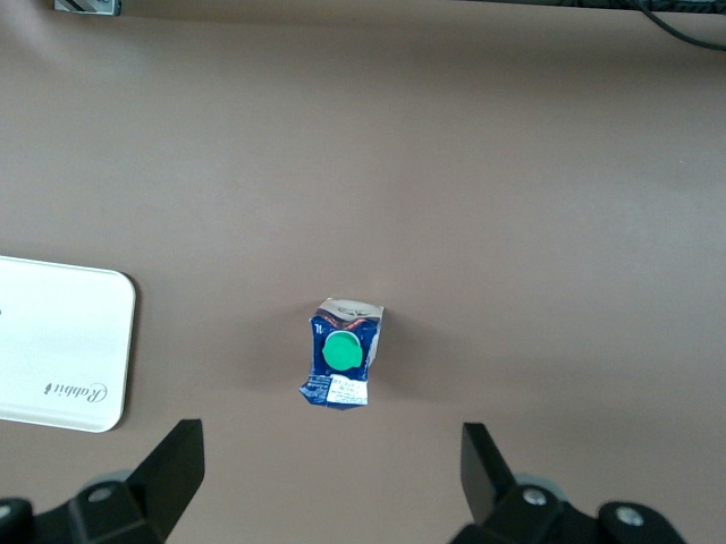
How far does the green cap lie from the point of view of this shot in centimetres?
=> about 38.6 cm
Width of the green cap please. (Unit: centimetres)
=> about 3.4 cm
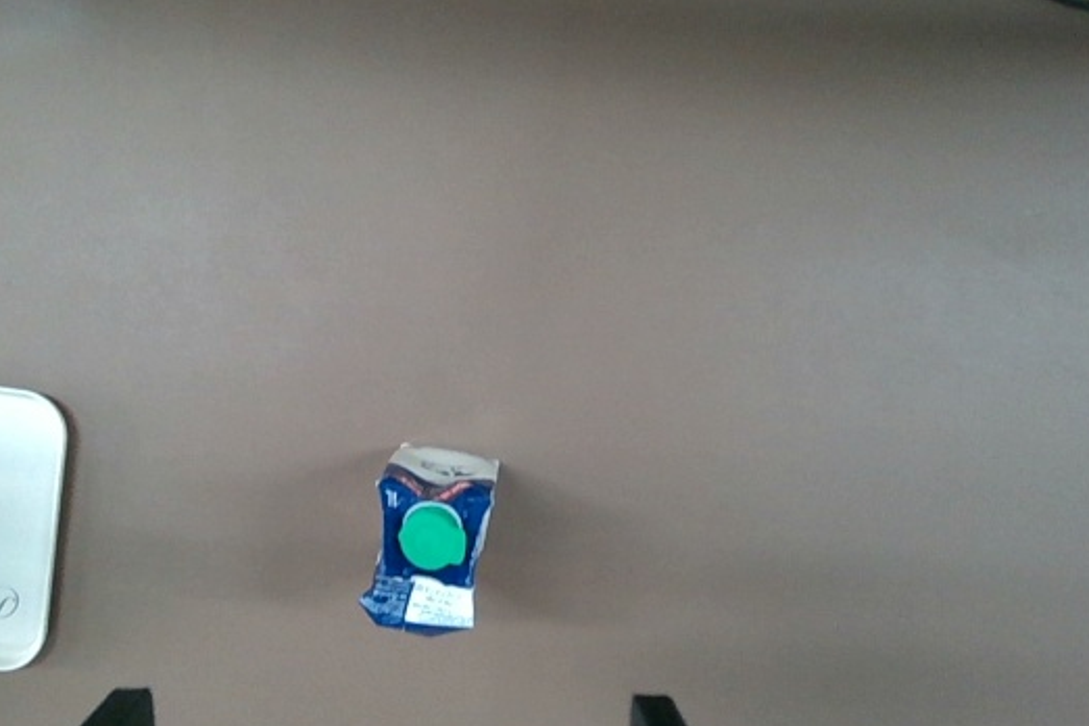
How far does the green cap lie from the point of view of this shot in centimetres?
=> about 42.0 cm
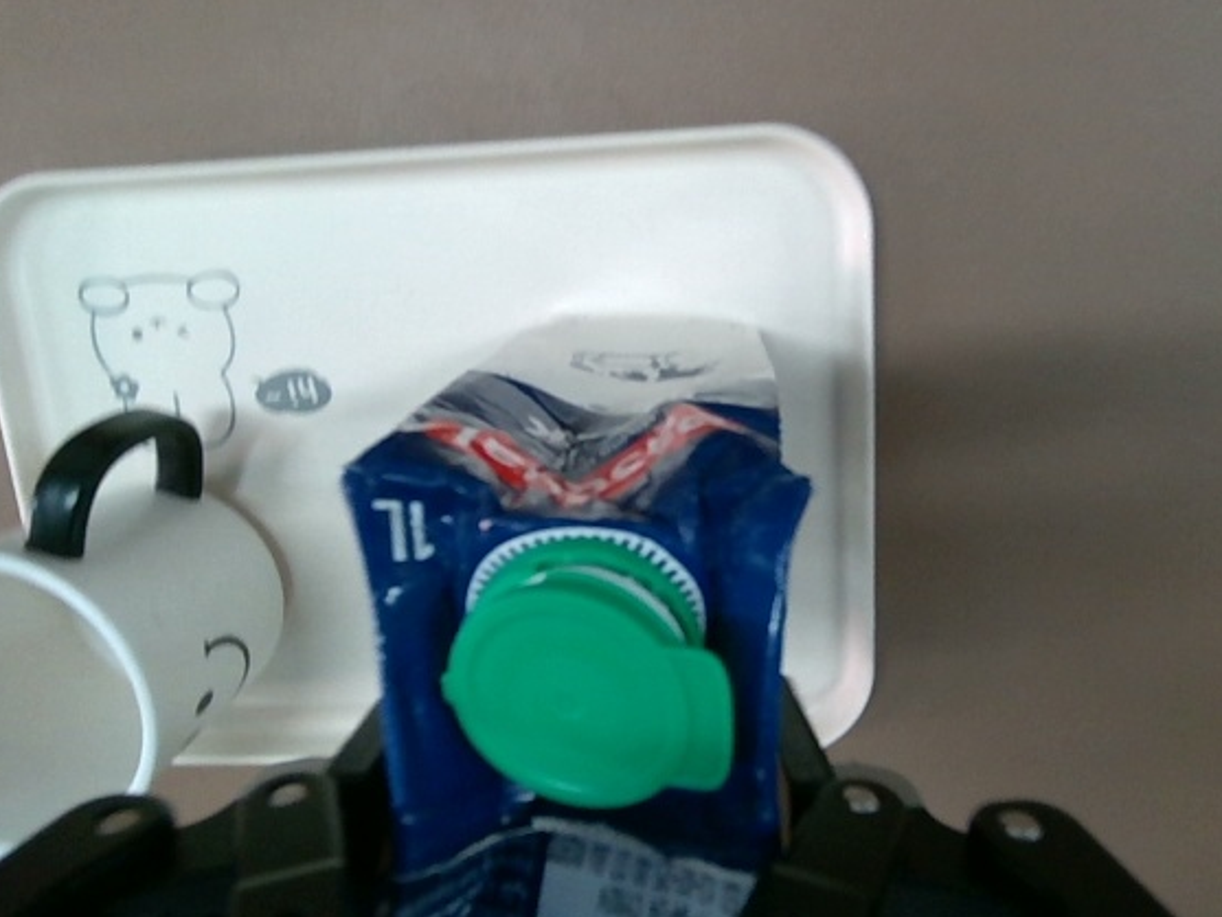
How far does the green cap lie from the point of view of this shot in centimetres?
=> about 9.6 cm
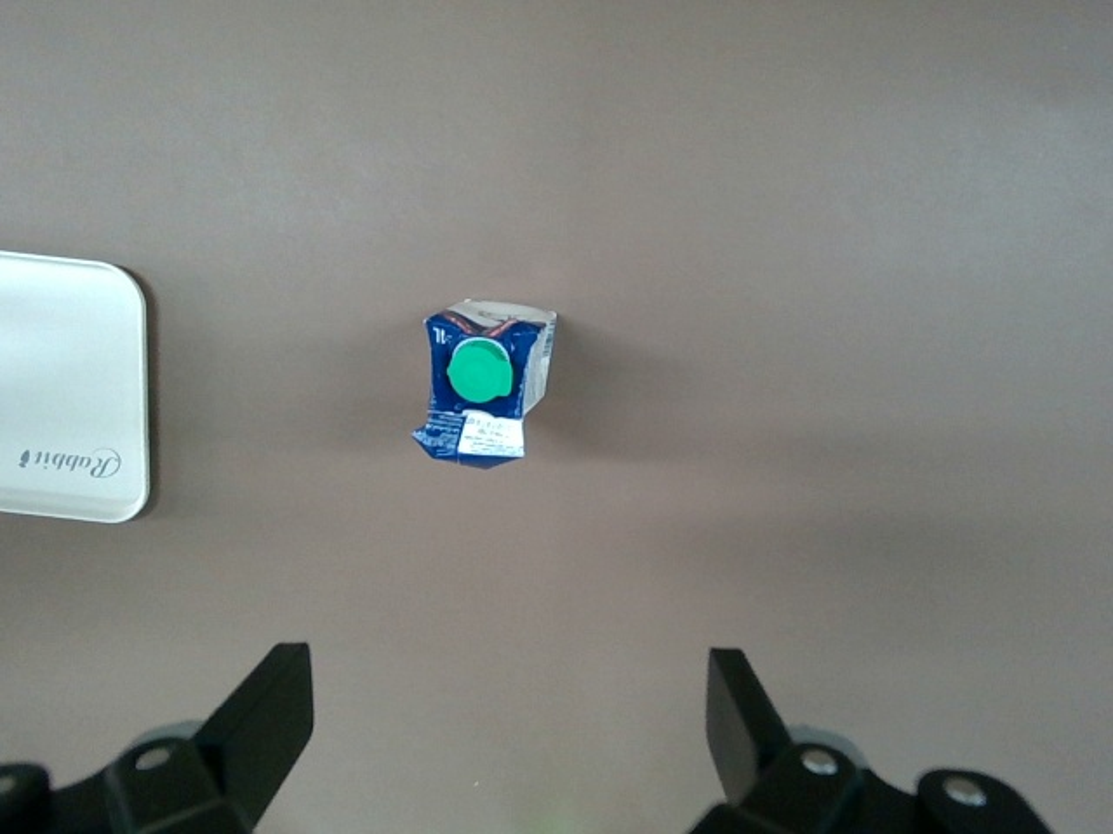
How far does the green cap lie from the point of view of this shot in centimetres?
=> about 35.7 cm
